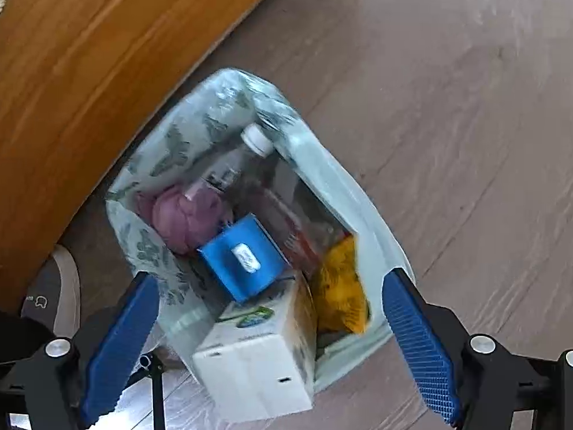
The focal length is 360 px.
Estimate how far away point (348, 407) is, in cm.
41.9
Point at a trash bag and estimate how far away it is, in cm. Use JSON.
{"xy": [227, 100], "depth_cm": 33.3}
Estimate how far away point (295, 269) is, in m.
0.403
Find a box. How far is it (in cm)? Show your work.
Position in the image: (244, 255)
Edges: (223, 230), (267, 287)
Size in pixels = √((267 − 223)² + (287 − 230)²) = 72 px
Actual size ≈ 6.5 cm
Distance = focal length × actual size / size in pixels = 360 × 6.5 / 72 = 32.5 cm
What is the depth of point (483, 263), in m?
0.422
